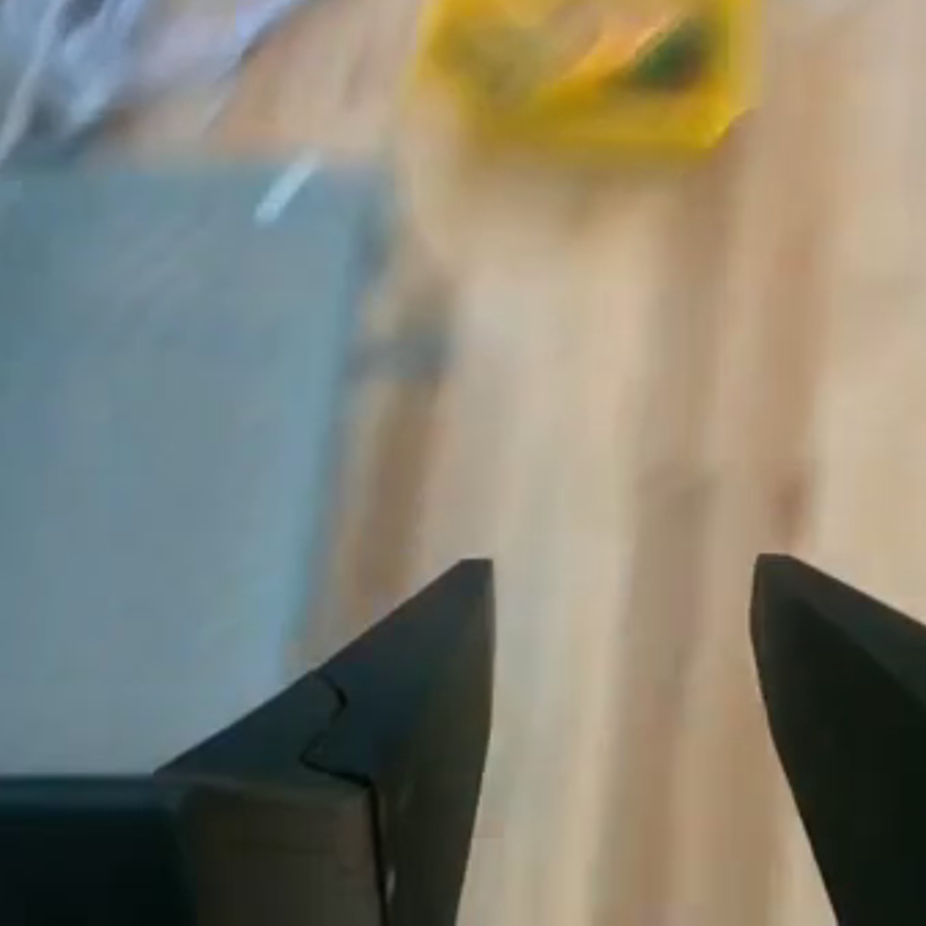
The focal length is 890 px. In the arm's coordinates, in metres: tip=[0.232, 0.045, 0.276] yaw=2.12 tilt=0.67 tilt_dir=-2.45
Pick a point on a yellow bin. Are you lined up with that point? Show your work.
Yellow bin: pixel (636, 119)
Going straight down, the gripper lands at: (652, 690)
Error right in the image ≈ 0.001 m
Error up in the image ≈ 0.256 m
Image right, in the arm's axes = (cos(yaw), sin(yaw)) = (cos(2.12), sin(2.12)) = (-0.522, 0.853)
Image up, in the arm's axes = (-sin(yaw), cos(yaw)) = (-0.853, -0.522)
Move = error right × image right + error up × image up = 0.001 × (-0.522, 0.853) + 0.256 × (-0.853, -0.522) = (-0.219, -0.133) m
Target = tip + move = (0.232, 0.045) + (-0.219, -0.133) = (0.013, -0.088) m
Length of the move = √((-0.219)² + (-0.133)²) = 0.256 m
Lined up (within 0.02 m)? 0.256 ≥ 0.02, so no
